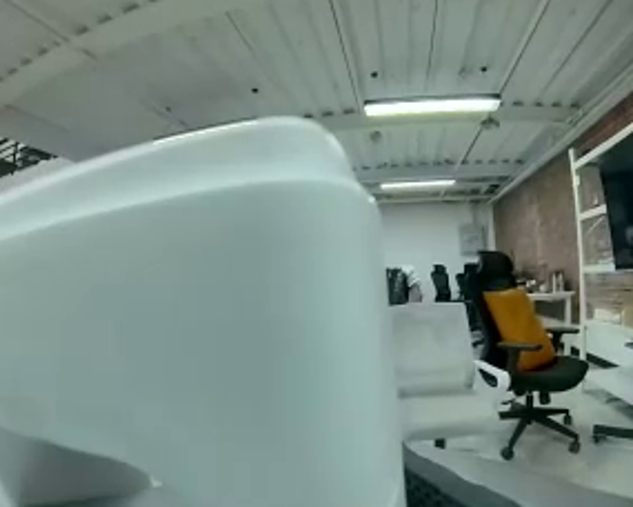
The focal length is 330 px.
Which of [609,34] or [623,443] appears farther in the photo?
[609,34]

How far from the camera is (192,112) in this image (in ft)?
11.701

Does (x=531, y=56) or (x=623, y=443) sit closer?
(x=623, y=443)

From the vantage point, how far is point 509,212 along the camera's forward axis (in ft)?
16.469

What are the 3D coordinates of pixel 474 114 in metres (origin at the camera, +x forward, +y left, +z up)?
(3.426, -1.761, 1.630)

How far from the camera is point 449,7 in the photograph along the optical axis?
1987mm

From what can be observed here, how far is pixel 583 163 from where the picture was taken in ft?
6.595

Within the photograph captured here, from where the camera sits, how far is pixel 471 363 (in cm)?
154.6

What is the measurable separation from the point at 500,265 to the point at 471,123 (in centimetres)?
260.7

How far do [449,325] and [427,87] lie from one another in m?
2.570

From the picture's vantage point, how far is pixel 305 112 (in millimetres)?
3684

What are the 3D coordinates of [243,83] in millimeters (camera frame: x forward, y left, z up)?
(3078, 731, 1631)

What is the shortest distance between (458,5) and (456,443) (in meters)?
2.866

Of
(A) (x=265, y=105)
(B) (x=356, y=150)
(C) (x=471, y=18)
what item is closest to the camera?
(C) (x=471, y=18)

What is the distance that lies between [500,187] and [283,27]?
13.272 feet

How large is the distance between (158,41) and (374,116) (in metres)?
2.302

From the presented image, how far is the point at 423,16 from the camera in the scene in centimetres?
211.5

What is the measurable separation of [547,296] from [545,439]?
218.5 centimetres

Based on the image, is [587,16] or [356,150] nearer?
[587,16]

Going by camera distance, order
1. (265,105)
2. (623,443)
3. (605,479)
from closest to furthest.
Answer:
(605,479)
(623,443)
(265,105)

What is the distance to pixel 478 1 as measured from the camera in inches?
73.55

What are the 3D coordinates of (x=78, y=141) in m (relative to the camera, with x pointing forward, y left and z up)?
(3.800, 3.020, 1.425)

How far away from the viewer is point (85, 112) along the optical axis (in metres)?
3.240
